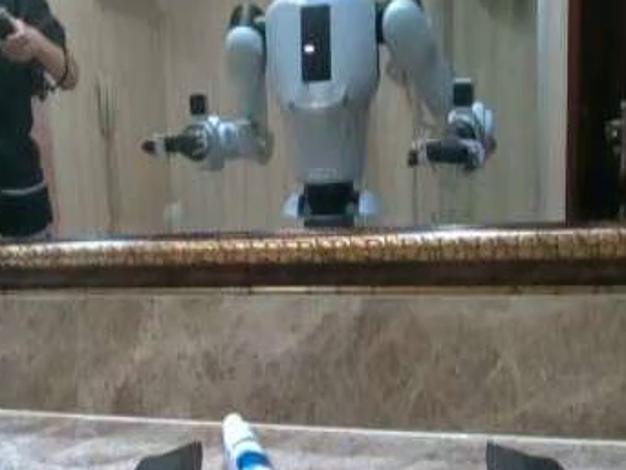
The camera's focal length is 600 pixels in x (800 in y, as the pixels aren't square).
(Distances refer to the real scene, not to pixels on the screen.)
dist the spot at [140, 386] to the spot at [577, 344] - 52 cm
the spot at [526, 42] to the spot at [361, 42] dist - 158 cm
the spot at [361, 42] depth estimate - 149 cm
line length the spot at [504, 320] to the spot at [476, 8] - 269 cm
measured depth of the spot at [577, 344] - 62 cm
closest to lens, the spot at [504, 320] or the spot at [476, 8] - the spot at [504, 320]
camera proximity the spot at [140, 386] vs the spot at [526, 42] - the spot at [140, 386]
